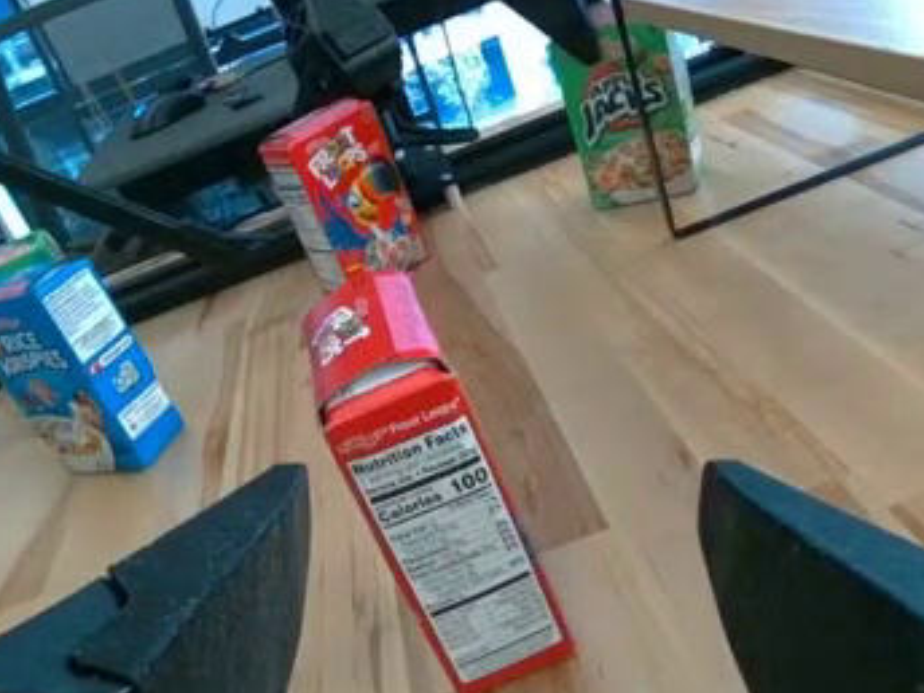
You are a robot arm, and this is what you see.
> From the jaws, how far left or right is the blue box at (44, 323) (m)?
0.221 meters left
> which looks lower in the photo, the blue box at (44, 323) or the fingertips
the fingertips
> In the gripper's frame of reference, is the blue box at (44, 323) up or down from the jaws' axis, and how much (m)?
0.096 meters down
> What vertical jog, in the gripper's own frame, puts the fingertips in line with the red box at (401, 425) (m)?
0.047 meters down
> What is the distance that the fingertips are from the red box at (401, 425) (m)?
0.128 meters
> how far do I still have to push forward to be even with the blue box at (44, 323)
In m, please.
0.346 meters
